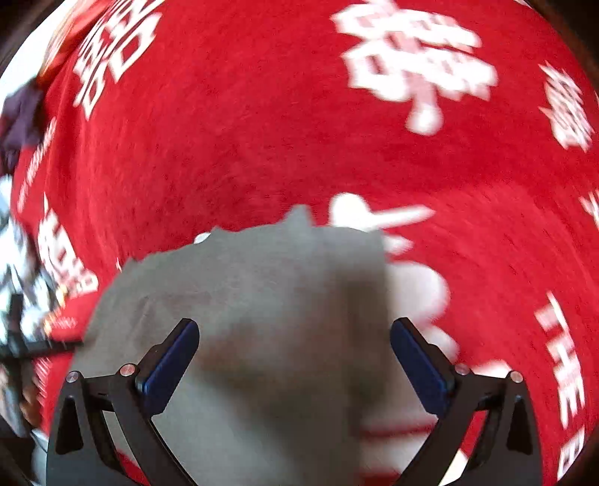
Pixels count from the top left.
### At which pixel can you see the red cloth, and how far away, in centimeters?
<262, 131>, 23 centimeters

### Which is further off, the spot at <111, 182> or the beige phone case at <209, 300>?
I don't see any beige phone case in this image.

